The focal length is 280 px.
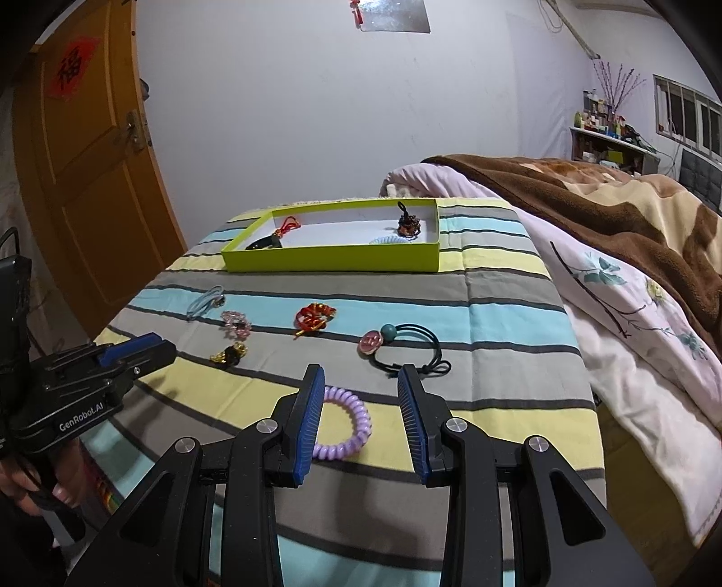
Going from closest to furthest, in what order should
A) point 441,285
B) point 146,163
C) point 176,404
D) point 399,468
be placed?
point 399,468 < point 176,404 < point 441,285 < point 146,163

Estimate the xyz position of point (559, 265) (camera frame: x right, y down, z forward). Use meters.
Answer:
(0.322, -0.061, 0.360)

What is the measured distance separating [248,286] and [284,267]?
0.162 ft

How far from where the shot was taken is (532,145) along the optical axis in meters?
1.44

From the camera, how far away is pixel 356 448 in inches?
5.80

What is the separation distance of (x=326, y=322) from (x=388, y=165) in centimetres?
134.1

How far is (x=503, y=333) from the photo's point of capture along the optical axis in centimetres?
20.1

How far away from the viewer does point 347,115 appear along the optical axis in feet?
3.75

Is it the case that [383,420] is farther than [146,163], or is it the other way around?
[146,163]

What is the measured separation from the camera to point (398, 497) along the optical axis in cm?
12.3

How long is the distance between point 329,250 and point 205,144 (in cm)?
124.8

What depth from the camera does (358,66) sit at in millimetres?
994

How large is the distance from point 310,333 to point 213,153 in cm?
131.0

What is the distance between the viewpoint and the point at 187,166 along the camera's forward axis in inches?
41.97

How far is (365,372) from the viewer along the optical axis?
199 mm

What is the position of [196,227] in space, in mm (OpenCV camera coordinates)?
(-867, -404, 1258)

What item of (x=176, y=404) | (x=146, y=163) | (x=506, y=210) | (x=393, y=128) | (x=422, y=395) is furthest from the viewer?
(x=393, y=128)

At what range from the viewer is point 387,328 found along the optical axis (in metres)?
0.22

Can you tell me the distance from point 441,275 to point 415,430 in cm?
22.0

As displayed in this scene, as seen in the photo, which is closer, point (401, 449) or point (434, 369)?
point (401, 449)

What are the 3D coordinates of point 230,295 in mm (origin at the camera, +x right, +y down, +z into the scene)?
(-155, -10, 310)

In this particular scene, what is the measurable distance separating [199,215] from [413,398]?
1504mm
